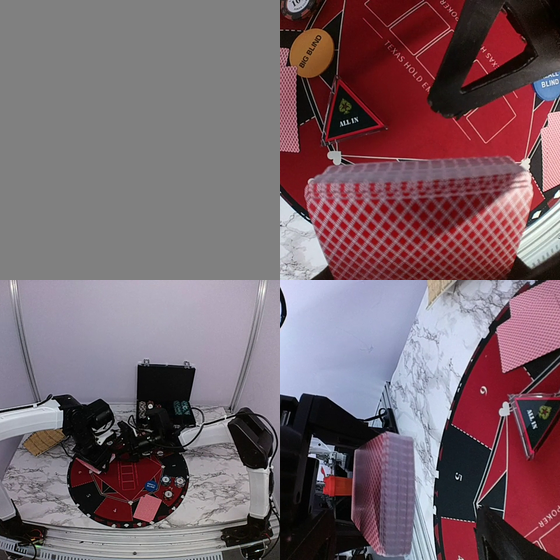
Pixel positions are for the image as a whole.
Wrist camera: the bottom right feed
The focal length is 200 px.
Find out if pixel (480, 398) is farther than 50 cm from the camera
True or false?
False
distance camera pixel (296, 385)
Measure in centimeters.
55.7 cm
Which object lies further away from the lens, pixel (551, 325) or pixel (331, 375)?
Pixel (331, 375)
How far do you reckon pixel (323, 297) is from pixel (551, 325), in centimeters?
49.9 cm
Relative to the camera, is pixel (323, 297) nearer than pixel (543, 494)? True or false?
False
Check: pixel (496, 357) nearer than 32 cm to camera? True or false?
True
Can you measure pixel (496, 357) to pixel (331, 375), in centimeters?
51.3 cm
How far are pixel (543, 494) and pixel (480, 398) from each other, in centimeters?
13.6 cm
